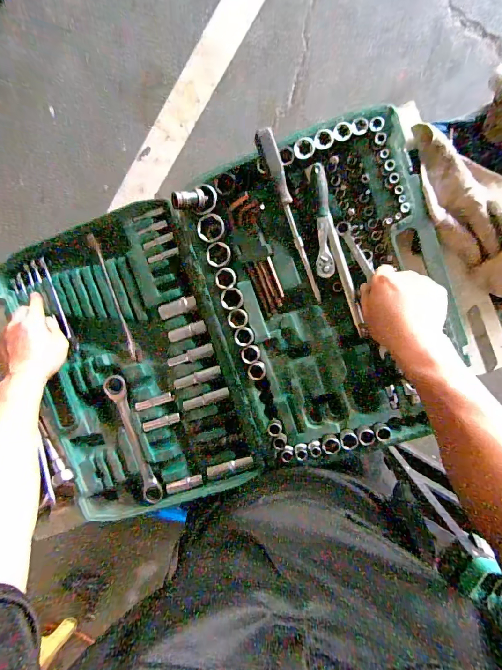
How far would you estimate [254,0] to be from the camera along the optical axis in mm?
1121

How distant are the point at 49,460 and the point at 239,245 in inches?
16.93

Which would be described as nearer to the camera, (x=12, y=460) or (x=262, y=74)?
(x=12, y=460)

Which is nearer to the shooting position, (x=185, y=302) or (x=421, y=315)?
(x=421, y=315)

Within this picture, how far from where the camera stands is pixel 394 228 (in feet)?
1.440

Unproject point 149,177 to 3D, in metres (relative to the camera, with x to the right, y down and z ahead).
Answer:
(-0.370, -0.571, 1.213)

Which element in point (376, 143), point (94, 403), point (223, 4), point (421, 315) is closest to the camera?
point (421, 315)

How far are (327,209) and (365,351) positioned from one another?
0.202m

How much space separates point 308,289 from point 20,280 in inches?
17.19

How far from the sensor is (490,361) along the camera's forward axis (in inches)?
18.73

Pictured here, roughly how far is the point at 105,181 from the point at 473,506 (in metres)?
1.378

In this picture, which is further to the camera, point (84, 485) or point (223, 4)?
point (223, 4)

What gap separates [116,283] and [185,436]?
0.256 metres

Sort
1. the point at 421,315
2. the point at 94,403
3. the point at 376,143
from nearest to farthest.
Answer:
the point at 421,315 → the point at 376,143 → the point at 94,403

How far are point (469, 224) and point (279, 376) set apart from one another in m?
0.320

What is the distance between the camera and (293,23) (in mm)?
1122

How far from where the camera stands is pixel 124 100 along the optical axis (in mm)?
1251

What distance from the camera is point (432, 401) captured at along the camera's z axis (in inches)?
13.46

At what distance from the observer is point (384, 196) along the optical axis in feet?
1.445

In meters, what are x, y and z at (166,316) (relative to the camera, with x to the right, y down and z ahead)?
(-0.126, -0.027, 0.496)

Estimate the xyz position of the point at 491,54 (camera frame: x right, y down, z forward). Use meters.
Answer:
(0.754, -0.876, 1.064)

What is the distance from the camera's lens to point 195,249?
1.551ft

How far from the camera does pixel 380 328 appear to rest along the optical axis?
15.34 inches
